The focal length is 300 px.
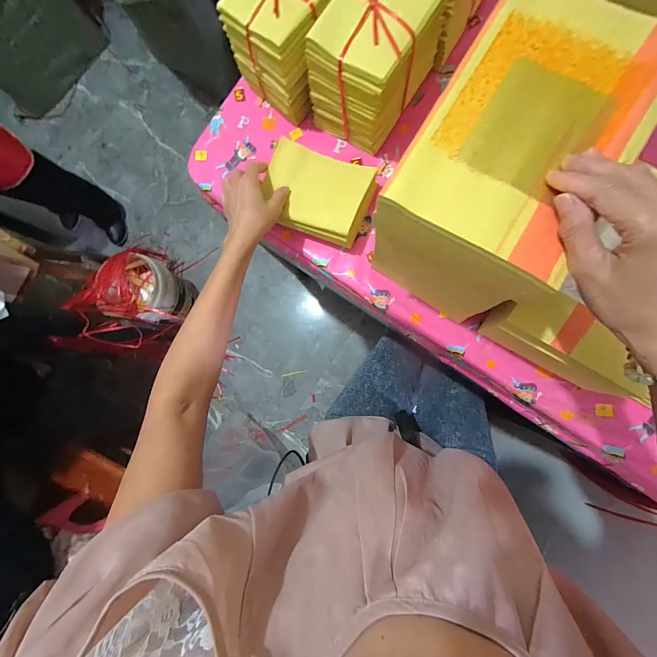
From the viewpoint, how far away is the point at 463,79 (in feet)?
0.838

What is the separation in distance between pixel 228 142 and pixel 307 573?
611mm

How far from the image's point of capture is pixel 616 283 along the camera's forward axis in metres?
0.208

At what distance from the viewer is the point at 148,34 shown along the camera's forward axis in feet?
4.005

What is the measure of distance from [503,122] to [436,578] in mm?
346

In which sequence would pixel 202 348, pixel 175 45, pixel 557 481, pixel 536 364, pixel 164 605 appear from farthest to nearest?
pixel 175 45, pixel 557 481, pixel 536 364, pixel 202 348, pixel 164 605

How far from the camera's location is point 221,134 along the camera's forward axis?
1.721ft

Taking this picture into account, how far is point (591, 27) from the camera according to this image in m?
0.250

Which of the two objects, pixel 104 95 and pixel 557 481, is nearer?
pixel 557 481

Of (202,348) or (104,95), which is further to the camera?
(104,95)

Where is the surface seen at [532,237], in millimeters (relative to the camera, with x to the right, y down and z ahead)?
(161, -72, 235)

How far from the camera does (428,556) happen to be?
20.1 cm

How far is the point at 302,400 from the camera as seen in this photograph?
4.010ft

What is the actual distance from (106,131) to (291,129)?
1393 mm

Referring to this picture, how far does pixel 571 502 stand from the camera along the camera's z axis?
63.7 cm

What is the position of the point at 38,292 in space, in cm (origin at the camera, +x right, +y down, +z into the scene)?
(-125.8, -15.5, 129.5)

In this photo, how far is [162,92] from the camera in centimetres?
134.3

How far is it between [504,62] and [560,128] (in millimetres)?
75

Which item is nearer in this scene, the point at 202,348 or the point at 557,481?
the point at 202,348

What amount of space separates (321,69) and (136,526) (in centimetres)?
53.5

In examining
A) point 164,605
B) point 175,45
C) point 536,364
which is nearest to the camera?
point 164,605

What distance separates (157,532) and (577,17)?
51.8 centimetres

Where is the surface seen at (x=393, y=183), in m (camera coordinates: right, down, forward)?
(0.054, -0.121, 0.249)
